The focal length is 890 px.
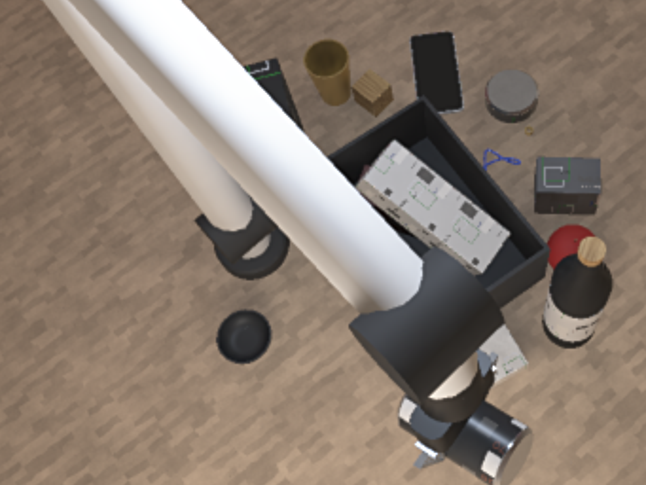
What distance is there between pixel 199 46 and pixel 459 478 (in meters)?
0.76

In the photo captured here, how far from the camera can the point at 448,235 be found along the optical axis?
1197 millimetres

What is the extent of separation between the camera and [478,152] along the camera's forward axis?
138.5cm

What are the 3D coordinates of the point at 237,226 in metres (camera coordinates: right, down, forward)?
(-0.116, -0.023, 1.247)

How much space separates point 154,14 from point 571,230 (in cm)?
75.6

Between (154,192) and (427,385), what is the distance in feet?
2.87

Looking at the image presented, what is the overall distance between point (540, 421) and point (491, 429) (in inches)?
16.55

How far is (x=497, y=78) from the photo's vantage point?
138.8 cm

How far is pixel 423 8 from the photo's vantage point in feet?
4.92

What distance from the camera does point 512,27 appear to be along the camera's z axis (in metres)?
1.46

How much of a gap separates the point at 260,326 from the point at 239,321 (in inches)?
1.26

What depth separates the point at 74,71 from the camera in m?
1.56

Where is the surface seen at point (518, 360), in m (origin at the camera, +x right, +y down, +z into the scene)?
(0.270, 0.164, 1.231)

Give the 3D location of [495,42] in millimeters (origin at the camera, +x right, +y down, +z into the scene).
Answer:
(286, -333, 1453)

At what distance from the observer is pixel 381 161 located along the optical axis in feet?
3.92

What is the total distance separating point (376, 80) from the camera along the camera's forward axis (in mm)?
1406

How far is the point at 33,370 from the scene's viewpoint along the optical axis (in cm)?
137.4
